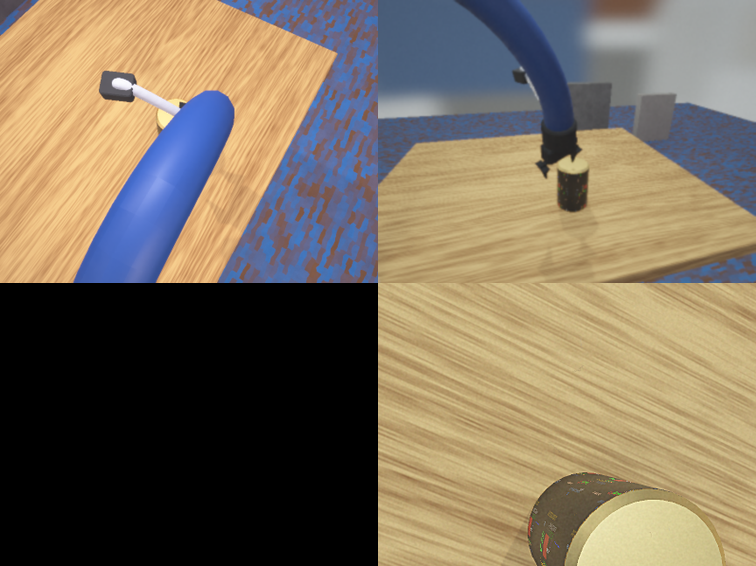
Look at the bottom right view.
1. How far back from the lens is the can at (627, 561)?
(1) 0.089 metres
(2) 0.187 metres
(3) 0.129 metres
2
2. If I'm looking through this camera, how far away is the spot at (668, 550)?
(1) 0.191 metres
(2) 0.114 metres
1
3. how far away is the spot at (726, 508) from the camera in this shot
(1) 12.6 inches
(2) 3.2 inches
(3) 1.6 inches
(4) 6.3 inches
1
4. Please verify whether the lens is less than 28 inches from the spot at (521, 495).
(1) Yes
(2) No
1
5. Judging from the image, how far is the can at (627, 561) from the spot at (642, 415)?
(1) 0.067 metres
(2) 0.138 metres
2
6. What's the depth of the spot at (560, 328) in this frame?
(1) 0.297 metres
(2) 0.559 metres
1
